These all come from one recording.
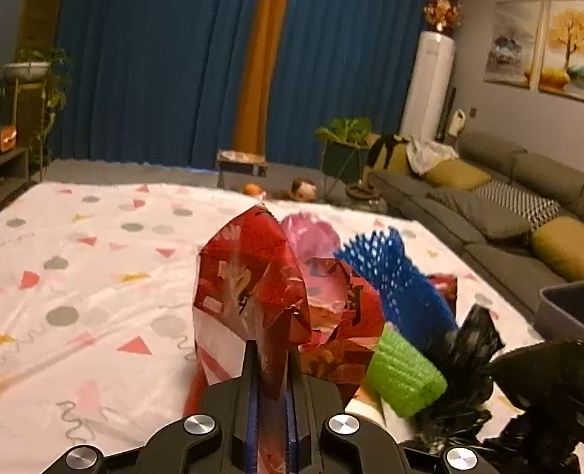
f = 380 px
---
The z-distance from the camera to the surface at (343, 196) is 1.22 metres.
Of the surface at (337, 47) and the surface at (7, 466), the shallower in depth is the surface at (7, 466).
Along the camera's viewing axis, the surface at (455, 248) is 1.72 metres out.
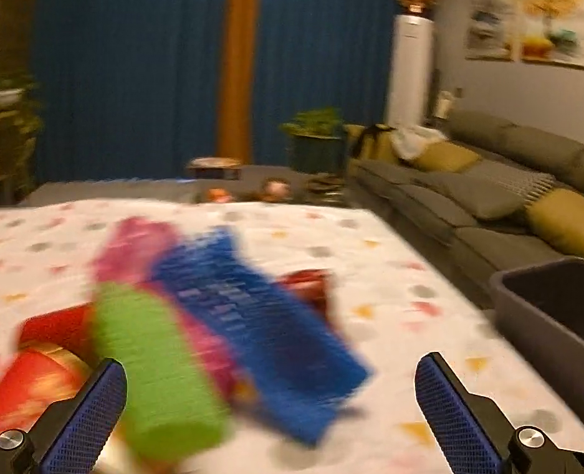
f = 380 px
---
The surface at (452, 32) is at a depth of 2.85 metres.
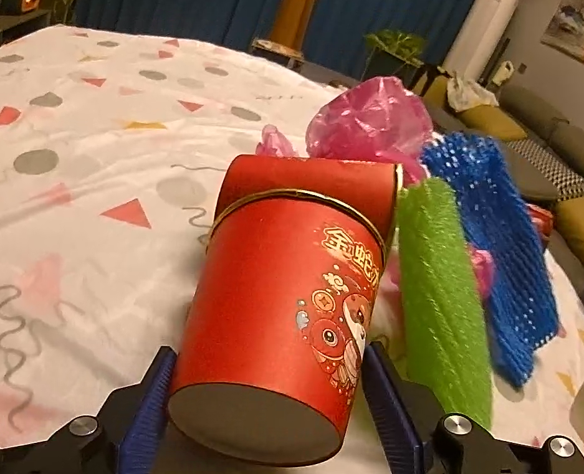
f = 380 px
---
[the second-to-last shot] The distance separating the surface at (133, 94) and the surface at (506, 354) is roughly 3.21 metres.
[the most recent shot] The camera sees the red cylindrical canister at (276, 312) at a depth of 0.10 metres.
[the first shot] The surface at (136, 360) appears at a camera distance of 0.28 metres.
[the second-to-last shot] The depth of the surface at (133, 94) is 2.83 metres.
